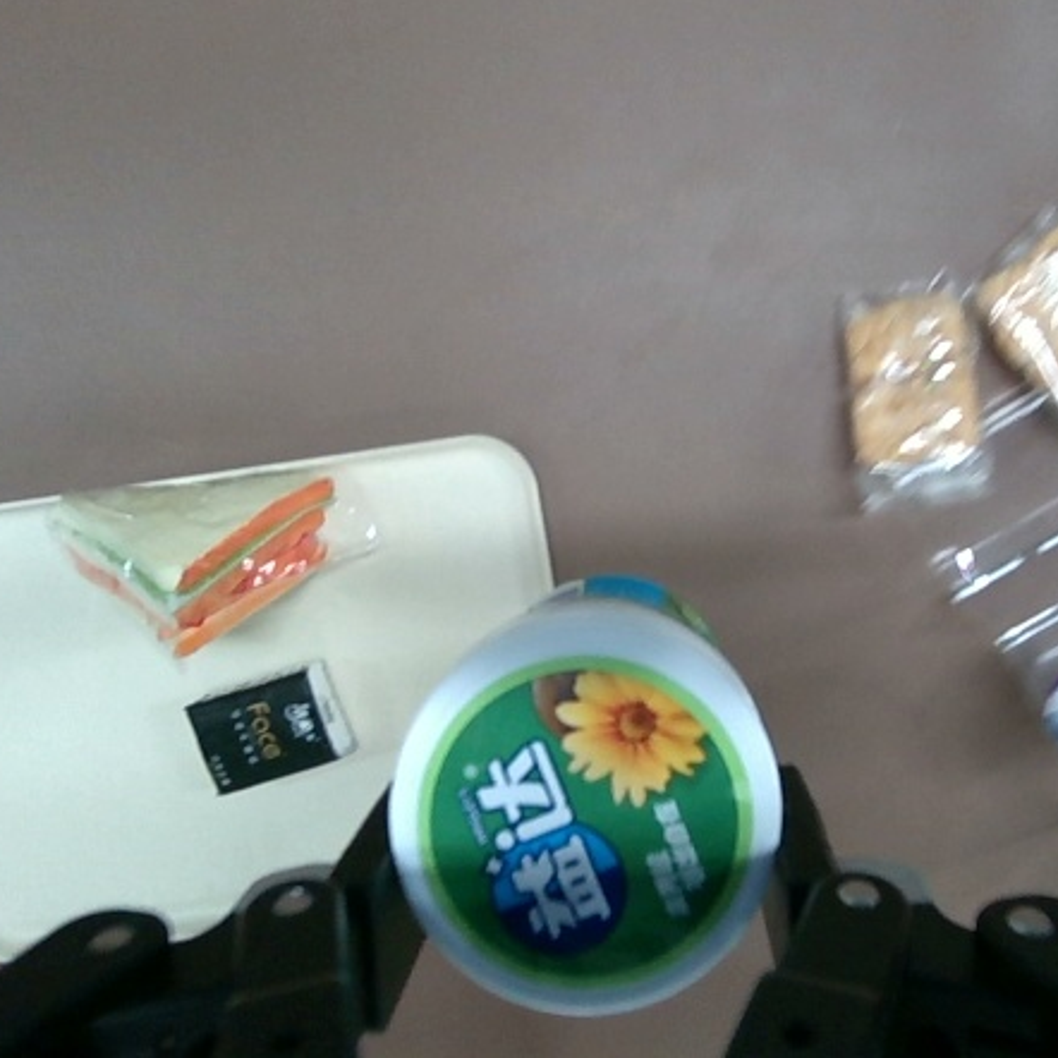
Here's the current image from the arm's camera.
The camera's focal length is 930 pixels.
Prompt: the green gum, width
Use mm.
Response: About 55mm.

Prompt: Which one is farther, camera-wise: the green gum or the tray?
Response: The tray.

